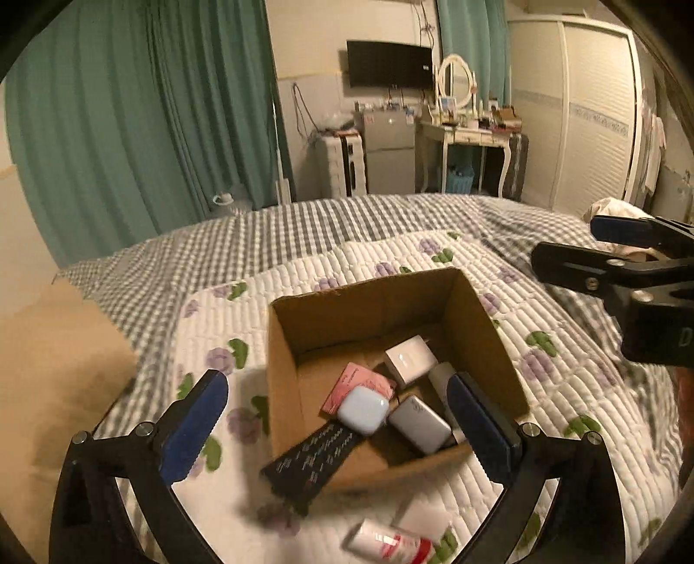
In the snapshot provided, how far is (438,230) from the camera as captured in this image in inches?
19.71

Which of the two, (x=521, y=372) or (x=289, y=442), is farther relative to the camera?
(x=521, y=372)

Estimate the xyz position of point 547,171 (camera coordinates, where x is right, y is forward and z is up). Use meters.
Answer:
(1.828, 1.578, 1.094)

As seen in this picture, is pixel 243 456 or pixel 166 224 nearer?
pixel 243 456

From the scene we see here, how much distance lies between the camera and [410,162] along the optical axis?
5.958ft

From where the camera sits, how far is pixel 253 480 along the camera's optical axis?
0.734ft

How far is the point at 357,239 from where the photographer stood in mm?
483

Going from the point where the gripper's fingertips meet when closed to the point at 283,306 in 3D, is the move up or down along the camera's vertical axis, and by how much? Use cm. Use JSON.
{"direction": "up", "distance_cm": 2.5}

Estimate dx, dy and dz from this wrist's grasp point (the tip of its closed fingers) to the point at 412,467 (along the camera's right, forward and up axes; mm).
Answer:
(55, 31, -90)

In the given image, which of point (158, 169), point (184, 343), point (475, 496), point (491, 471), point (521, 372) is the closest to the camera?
point (491, 471)

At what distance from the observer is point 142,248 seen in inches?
21.79

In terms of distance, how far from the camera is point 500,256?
397 millimetres

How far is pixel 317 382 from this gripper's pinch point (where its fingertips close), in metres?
0.20

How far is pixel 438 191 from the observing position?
2.11 meters

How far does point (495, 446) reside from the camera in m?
0.07

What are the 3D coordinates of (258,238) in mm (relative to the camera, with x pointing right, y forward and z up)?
(-160, 522, 120)

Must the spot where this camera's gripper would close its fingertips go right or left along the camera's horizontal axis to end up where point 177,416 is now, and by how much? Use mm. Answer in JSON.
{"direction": "left", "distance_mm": 54}

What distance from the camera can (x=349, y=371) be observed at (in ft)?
1.03

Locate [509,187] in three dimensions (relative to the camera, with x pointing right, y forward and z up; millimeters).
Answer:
(1617, 1965, 1031)

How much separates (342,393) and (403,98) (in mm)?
2326

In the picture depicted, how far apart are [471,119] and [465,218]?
1.92 meters

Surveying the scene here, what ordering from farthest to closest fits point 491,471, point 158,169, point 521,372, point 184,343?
point 158,169, point 184,343, point 521,372, point 491,471

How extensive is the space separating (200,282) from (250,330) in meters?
0.16

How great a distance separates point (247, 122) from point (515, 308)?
222.8 centimetres

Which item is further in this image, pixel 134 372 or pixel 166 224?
pixel 166 224

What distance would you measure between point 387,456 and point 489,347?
6.26 inches

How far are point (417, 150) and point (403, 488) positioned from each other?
230.5 cm
